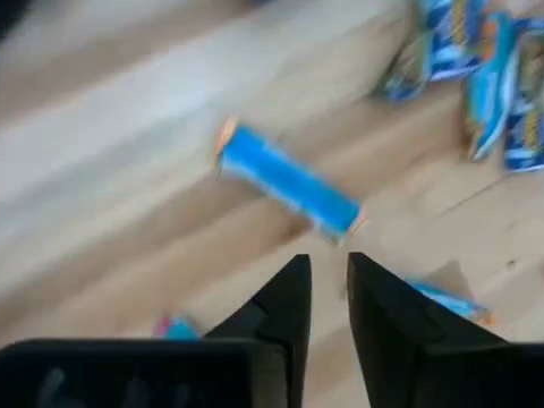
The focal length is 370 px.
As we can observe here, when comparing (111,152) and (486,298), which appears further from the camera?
(486,298)

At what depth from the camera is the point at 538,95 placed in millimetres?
299

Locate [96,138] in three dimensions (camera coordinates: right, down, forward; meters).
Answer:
(-0.130, -0.048, 0.282)

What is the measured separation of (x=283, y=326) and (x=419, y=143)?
0.942 ft

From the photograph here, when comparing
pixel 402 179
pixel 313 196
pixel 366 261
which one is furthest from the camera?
pixel 402 179

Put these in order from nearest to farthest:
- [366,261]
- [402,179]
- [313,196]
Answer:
[366,261], [313,196], [402,179]

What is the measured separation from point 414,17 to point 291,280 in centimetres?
30.2

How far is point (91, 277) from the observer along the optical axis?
0.289 m

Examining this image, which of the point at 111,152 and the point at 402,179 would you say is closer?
the point at 111,152

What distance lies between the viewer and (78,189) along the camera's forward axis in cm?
28.4

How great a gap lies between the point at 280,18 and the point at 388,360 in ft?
0.929

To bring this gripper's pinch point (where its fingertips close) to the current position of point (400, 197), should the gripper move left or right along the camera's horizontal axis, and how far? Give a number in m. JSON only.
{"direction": "right", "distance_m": 0.094}

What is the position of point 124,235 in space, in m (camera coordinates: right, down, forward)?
(-0.113, 0.024, 0.289)

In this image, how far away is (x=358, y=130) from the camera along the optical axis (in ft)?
0.996

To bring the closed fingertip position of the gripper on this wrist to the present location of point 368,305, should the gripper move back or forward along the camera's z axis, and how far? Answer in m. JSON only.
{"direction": "back", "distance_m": 0.028}

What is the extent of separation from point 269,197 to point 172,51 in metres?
0.133

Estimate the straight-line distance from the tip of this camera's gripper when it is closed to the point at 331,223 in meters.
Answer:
0.179

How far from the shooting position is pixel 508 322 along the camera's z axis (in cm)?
33.2

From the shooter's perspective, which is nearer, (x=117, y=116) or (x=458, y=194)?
(x=117, y=116)

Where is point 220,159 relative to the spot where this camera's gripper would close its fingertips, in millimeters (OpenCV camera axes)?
(-56, -53, 168)

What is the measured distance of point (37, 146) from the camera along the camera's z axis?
0.914ft

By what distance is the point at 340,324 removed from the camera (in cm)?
31.4

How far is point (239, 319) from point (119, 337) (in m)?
0.267

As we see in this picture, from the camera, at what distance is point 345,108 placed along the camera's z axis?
301 mm

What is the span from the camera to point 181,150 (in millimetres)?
290

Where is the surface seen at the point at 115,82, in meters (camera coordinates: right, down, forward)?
(-0.116, -0.090, 0.281)

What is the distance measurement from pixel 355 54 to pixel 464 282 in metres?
0.225
